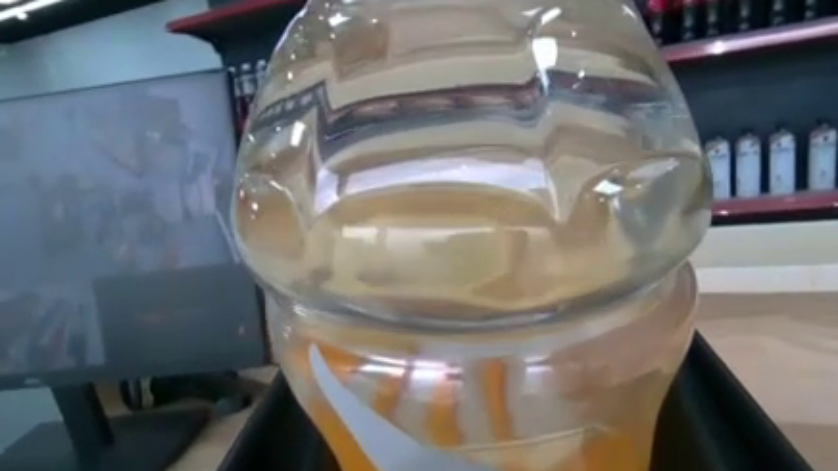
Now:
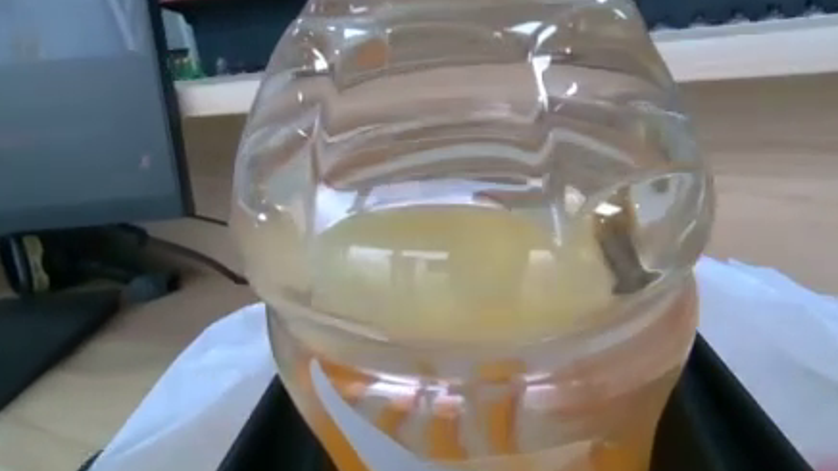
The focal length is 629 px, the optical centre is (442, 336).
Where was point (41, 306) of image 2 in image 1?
[151, 421]
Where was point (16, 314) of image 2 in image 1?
[134, 427]
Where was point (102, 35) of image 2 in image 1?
[219, 253]
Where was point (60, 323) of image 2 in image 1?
[169, 435]
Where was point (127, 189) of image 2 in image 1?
[229, 349]
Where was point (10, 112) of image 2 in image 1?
[156, 300]
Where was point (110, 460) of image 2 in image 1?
out of view
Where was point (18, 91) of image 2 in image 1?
[162, 287]
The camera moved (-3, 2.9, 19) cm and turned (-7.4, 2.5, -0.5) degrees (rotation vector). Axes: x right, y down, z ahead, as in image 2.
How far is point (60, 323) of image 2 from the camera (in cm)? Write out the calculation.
Same point in image 1: (169, 435)
Lens distortion: small
With the camera's turn undone = (169, 435) rotated by (7.4, -2.5, 0.5) degrees = (139, 352)
Parallax in x = 139 - 60 = 79 px
Pixels from centre = 139 - 442 = -303 px
Depth = (focal length × move right - pixels from centre × move ahead) / parallax = (629 × (-3) - (-303) × 19) / 79 = (-1887 - (-5757)) / 79 = 3870 / 79 = 49.0 cm
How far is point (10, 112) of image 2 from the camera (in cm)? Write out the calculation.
Same point in image 1: (156, 300)
Lens distortion: small
With the camera's turn undone = (156, 300) rotated by (7.4, -2.5, 0.5) degrees = (118, 213)
Parallax in x = 118 - 10 = 108 px
Pixels from centre = 118 - 442 = -324 px
Depth = (focal length × move right - pixels from centre × move ahead) / parallax = (629 × (-3) - (-324) × 19) / 108 = (-1887 - (-6156)) / 108 = 4269 / 108 = 39.5 cm
